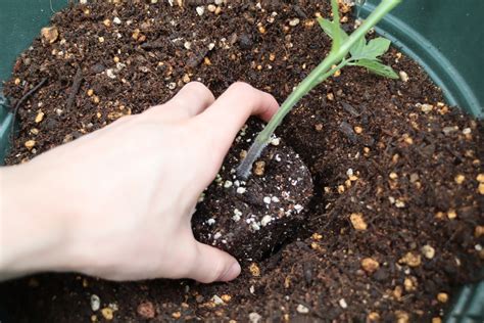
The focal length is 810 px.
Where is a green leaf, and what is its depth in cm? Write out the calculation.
Position in the image: (377, 67)
Edge pixels: (355, 61), (397, 76)
Size in the image = sqrt((397 - 355)^2 + (76 - 61)^2) = 45 px
True size: about 2.8 cm
Depth = focal length * true size / size in the image = 810 * 2.8 / 45 = 50.4 cm
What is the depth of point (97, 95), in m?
0.556
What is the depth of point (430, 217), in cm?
48.4
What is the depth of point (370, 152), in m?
0.533
